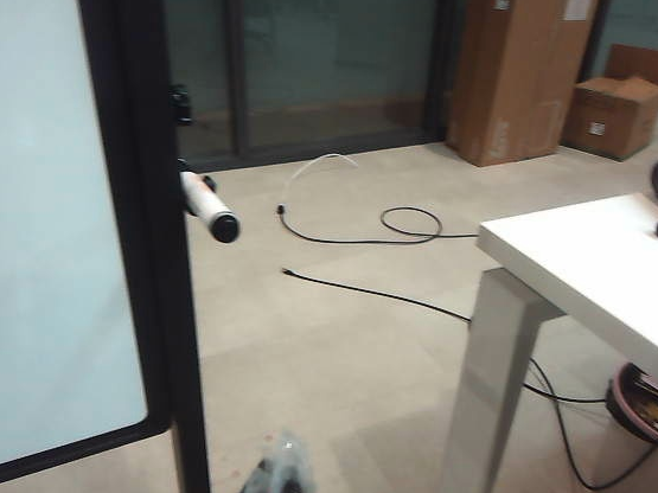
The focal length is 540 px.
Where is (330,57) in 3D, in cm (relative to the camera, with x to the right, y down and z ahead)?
(0.5, -88.5, 255.0)

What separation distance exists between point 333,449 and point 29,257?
996 millimetres

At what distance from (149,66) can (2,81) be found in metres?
0.07

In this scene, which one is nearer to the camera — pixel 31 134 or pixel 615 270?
pixel 31 134

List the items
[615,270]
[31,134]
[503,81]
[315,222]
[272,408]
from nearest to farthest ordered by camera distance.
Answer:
[31,134] → [615,270] → [272,408] → [315,222] → [503,81]

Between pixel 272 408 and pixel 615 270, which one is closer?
pixel 615 270

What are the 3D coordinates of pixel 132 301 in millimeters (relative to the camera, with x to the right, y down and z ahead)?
(-120, 34, 327)

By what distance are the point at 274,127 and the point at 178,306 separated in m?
2.34

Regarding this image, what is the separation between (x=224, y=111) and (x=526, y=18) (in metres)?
1.40

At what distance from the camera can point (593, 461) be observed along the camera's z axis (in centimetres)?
118.9

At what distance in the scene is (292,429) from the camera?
1.21 m

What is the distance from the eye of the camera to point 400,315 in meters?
1.61

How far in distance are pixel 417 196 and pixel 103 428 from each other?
2.16m

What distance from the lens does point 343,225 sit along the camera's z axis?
2.12 metres

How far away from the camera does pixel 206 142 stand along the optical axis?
247.0 cm

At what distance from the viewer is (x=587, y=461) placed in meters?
1.19

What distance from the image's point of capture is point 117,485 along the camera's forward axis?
3.679 feet

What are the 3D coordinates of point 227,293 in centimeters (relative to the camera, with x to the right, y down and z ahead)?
(-31.8, 14.6, 167.5)

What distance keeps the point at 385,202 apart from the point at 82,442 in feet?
6.73

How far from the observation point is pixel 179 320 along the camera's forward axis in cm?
33.6

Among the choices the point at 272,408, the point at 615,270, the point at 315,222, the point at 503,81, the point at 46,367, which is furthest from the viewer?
the point at 503,81

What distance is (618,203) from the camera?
564mm

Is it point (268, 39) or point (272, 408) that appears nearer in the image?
point (272, 408)
